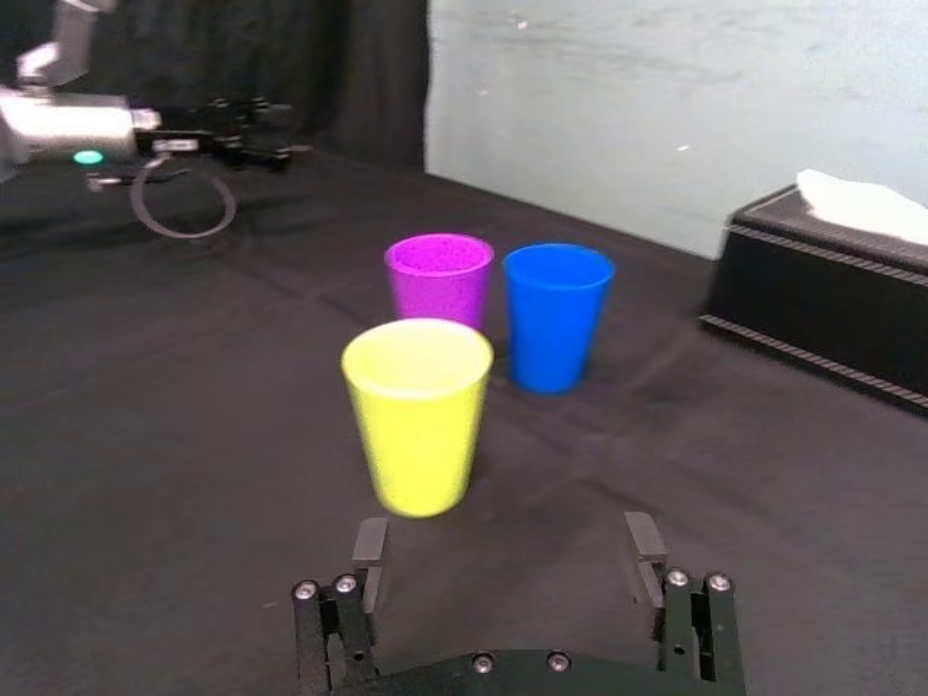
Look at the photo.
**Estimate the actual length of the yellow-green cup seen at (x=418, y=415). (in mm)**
95 mm

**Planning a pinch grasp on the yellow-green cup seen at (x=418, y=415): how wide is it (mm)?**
58 mm

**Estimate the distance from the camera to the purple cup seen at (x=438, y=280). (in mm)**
331 mm

